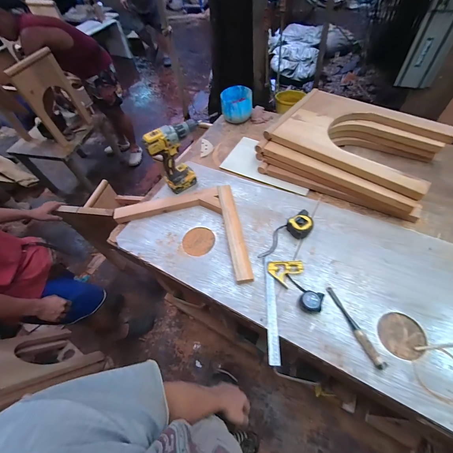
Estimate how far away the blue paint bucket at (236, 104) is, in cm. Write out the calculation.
Opposite edges: (236, 85), (236, 124)
Real size ≈ 19.9 cm
Size in the image = 124 − 85 = 39 px
Focal length ≈ 240 px
Depth = focal length × real size ÷ size in the image = 240 × 19.9 ÷ 39 = 122.5 cm
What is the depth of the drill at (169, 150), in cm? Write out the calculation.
Opposite edges: (176, 123), (176, 193)
Real size ≈ 26.5 cm
Size in the image = 193 − 123 = 70 px
Depth = focal length × real size ÷ size in the image = 240 × 26.5 ÷ 70 = 90.9 cm
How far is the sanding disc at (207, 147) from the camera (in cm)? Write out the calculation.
Opposite edges: (203, 138), (203, 157)
Real size ≈ 8.9 cm
Size in the image = 157 − 138 = 19 px
Depth = focal length × real size ÷ size in the image = 240 × 8.9 ÷ 19 = 112.4 cm
